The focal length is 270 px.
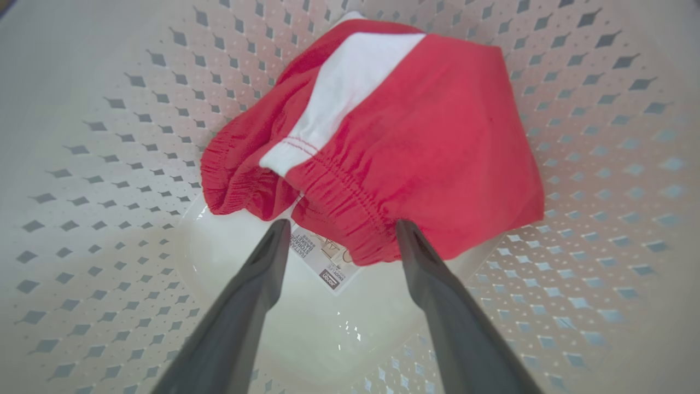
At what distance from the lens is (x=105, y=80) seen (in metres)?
0.118

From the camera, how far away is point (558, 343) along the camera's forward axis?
0.407ft

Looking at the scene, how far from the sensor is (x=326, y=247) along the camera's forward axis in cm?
24.1

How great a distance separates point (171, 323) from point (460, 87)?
0.249m

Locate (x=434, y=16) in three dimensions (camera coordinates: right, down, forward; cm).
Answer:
(4.9, -11.2, 15.3)

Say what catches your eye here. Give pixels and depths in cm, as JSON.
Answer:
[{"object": "cream-white perforated plastic laundry basket", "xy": [109, 163], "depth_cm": 14.8}, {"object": "red shorts", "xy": [394, 137], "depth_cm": 11.9}, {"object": "white paper sticker", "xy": [324, 261], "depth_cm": 24.1}]

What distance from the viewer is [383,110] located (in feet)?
0.404

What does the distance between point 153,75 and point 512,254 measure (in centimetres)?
24.1

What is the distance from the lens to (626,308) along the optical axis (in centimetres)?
11.0

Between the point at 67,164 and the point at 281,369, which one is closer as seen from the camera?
the point at 67,164

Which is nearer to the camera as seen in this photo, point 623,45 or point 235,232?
point 623,45

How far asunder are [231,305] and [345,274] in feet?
0.592

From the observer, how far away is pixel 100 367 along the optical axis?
14.2 cm

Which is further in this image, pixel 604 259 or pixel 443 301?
pixel 604 259

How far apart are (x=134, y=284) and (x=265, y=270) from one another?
0.174 metres

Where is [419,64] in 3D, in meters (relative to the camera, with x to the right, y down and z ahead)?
(0.031, -0.066, 0.121)

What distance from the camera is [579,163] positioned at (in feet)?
0.477

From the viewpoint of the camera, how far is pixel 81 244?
154 millimetres
